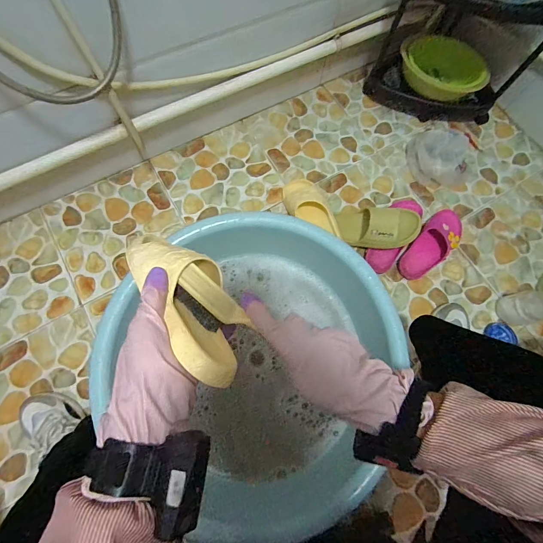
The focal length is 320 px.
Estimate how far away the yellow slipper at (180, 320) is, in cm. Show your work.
Edge pixels: (149, 240), (229, 387)
Physical size across the view ~ 19.9 cm
Size in pixels = sqrt((229 - 149)**2 + (387 - 240)**2) = 167 px
Distance = focal length * physical size / size in pixels = 320 * 19.9 / 167 = 38.1 cm
